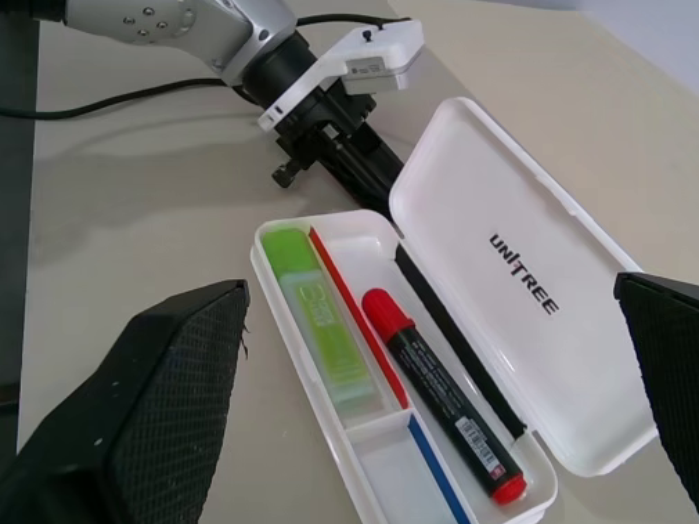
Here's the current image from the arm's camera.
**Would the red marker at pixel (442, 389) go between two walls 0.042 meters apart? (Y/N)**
Y

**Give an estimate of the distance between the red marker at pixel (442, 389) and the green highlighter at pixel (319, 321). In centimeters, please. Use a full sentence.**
The straight-line distance between the red marker at pixel (442, 389) and the green highlighter at pixel (319, 321) is 7.1 centimeters.

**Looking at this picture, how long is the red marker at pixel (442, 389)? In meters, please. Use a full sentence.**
Along its longest axis, the red marker at pixel (442, 389) measures 0.126 meters.

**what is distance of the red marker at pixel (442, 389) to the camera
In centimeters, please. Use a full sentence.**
The red marker at pixel (442, 389) sits 27.0 centimeters from the camera.

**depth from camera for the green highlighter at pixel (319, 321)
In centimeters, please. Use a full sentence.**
In this image, the depth of the green highlighter at pixel (319, 321) is roughly 28.3 centimeters.

